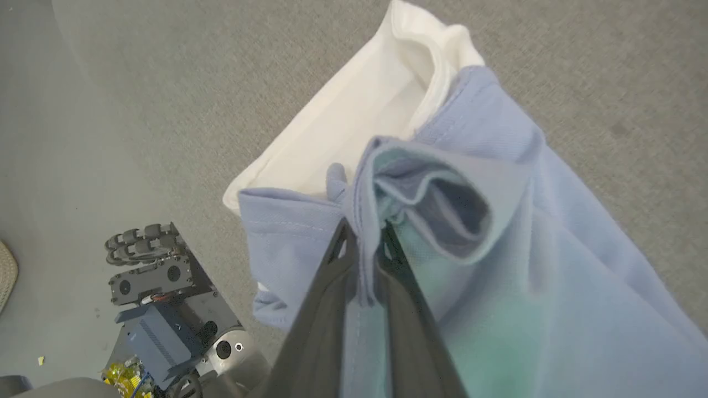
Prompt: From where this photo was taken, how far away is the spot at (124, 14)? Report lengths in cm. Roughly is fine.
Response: 21 centimeters.

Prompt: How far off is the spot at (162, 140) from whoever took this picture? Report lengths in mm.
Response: 190 millimeters.

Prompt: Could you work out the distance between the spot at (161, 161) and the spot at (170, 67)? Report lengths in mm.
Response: 68 millimeters.

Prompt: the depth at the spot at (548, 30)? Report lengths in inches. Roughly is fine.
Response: 5 inches.

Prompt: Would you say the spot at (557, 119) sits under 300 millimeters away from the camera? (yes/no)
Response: Yes.

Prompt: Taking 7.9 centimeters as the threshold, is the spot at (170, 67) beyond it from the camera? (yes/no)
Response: Yes.

